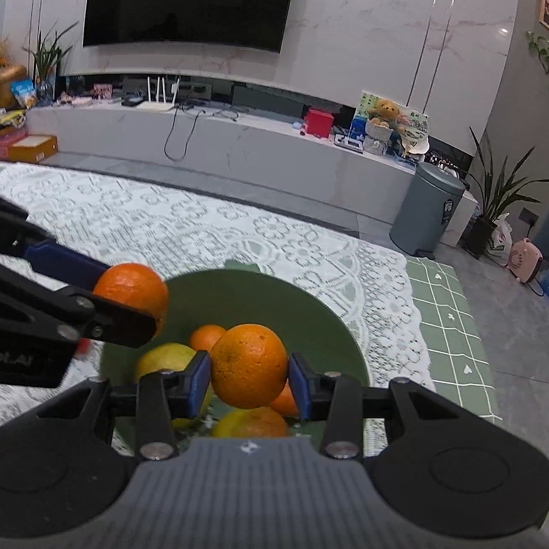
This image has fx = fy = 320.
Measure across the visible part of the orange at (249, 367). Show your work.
Physical size ≈ 4.0 cm
Edge pixels: (247, 324), (251, 408)
Apparent size = sqrt((251 - 247)^2 + (408 - 324)^2) = 84 px
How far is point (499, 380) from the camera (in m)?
0.86
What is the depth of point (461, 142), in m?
1.36
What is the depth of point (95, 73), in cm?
153.8
